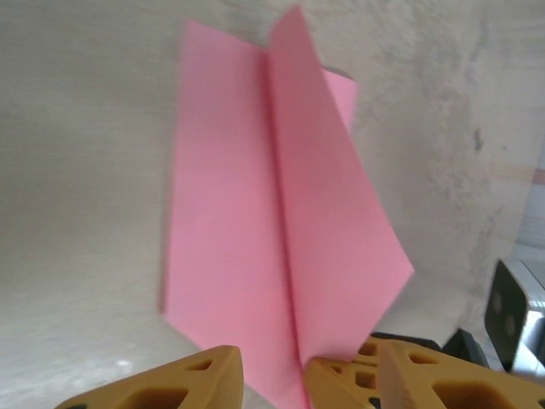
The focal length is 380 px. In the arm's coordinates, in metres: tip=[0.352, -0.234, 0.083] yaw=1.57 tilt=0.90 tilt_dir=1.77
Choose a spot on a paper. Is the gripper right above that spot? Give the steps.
Paper: pixel (286, 261)
Where the gripper would land: (159, 280)
Offset right in the image ≈ 0.065 m
Offset up in the image ≈ -0.014 m (measured parallel to the ground, though from here the point appears above the landing spot)
Image right, in the arm's axes = (cos(yaw), sin(yaw)) = (cos(1.57), sin(1.57)) = (0.001, 1.000)
Image up, in the arm's axes = (-sin(yaw), cos(yaw)) = (-1.000, 0.001)
Move = offset right * image right + offset up * image up = 0.065 * (0.001, 1.000) + (-0.014) * (-1.000, 0.001) = (0.014, 0.065) m
Target = tip + move = (0.352, -0.234) + (0.014, 0.065) = (0.366, -0.169) m
Distance to move = sqrt(0.014^2 + 0.065^2) = 0.066 m
Lined up (within 0.02 m)? 0.066 >= 0.02, so no
